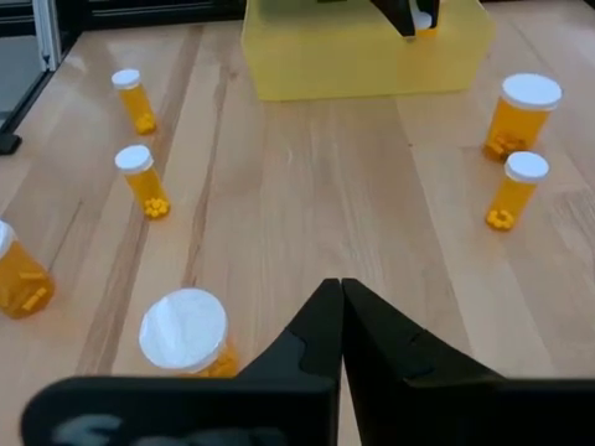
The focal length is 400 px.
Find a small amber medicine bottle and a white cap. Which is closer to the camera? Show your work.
Small amber medicine bottle: at (527, 165), depth ≈ 27.2 cm
White cap: at (186, 323), depth ≈ 20.7 cm
Compare the depths: 20.7 < 27.2
Closer to the camera: white cap
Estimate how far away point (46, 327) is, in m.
0.283
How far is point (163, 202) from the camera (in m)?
0.337
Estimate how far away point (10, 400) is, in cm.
25.1
